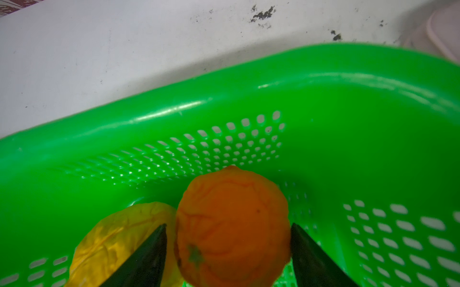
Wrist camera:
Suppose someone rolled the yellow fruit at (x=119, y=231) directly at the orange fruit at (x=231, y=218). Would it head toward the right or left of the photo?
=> Right.
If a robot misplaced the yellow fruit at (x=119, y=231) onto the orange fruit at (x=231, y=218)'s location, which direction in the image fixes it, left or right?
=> Left.
